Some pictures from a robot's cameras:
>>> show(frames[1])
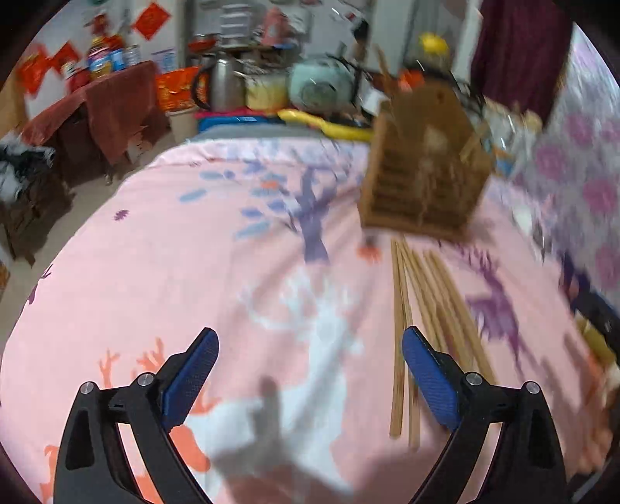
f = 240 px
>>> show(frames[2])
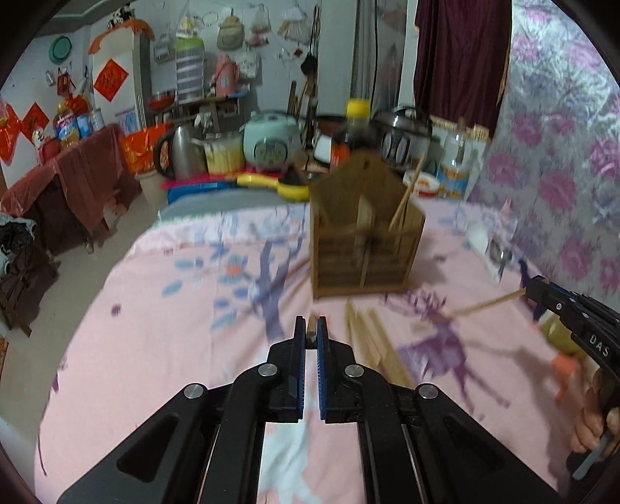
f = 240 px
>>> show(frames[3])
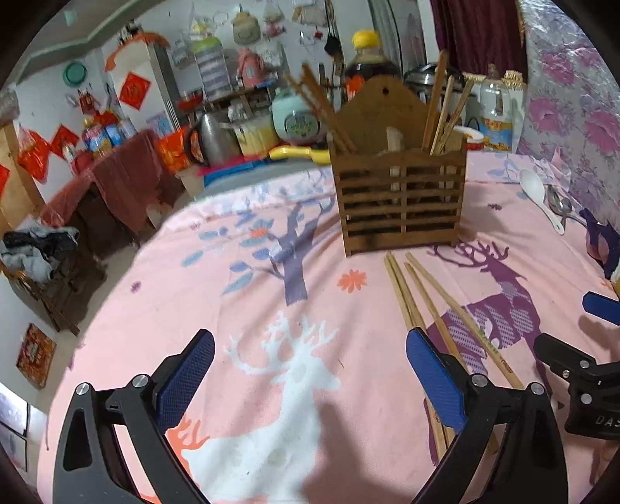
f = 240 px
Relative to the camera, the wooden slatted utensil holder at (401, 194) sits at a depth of 22.5 cm.
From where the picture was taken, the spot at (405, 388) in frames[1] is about 15.2 cm away.
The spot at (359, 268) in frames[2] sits 31.5 cm from the camera.
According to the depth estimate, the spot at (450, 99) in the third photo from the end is 20.5 cm from the camera.
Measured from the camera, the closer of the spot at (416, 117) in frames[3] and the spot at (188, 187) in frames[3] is the spot at (416, 117) in frames[3].
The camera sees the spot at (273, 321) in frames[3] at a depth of 21.8 cm.
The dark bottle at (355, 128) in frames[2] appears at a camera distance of 28.7 cm.
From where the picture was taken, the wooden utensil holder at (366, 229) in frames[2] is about 28.1 cm away.
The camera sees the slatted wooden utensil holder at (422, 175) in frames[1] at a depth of 23.0 cm.
